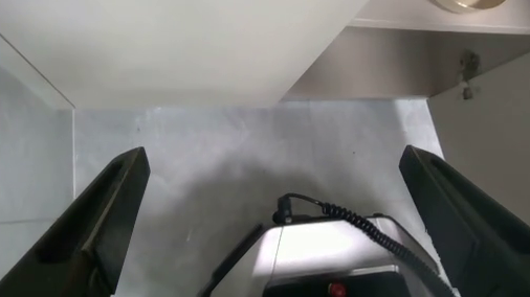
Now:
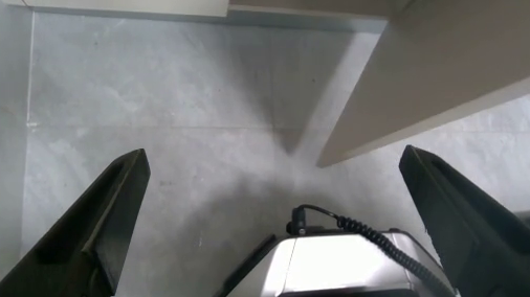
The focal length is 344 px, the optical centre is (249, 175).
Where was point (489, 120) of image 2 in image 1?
hidden
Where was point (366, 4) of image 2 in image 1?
[411, 85]
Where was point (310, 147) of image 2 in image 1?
hidden
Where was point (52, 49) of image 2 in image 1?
[94, 139]
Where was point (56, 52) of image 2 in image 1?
[97, 142]
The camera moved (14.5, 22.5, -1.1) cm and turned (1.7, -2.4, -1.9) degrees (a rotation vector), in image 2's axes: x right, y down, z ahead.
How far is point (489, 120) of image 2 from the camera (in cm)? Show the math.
Match in image 1: hidden, so can't triangulate
Depth by eye ~ 96.3 cm
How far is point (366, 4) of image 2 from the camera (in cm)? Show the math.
Match in image 1: (411, 85)
Lens distortion: small
Corrected for the turn = (411, 85) rotated by (-1.7, 2.4, 1.9) degrees = (431, 100)
Shift in y = 100 - 4 = 96 px
Pixels from centre = 100 - 175 = -75 px
Depth = (focal length * move down - pixels from centre * move ahead) / shift = (344 * 22.5 - (-75) * (-1.1)) / 96 = (7740 - 82.5) / 96 = 7657.5 / 96 = 79.8 cm
